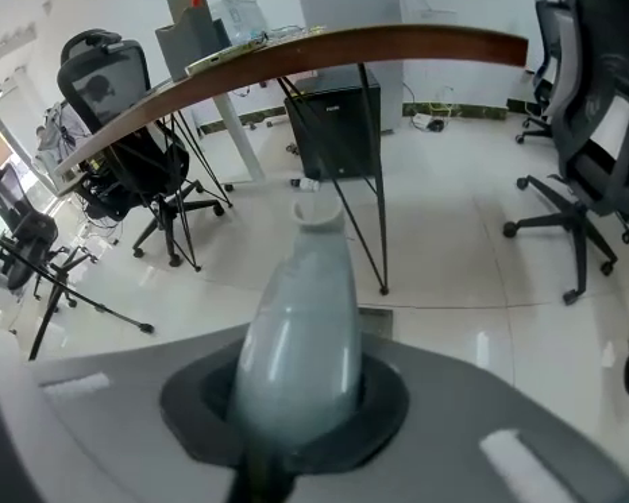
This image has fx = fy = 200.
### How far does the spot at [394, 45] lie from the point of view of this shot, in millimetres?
105 millimetres

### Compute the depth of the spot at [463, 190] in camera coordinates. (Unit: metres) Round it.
0.93 metres

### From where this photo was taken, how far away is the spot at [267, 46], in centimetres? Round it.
12 centimetres

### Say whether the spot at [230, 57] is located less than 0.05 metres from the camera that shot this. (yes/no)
no

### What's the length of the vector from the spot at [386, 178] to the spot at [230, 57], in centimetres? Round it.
108 centimetres

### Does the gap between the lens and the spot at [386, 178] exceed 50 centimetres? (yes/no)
yes

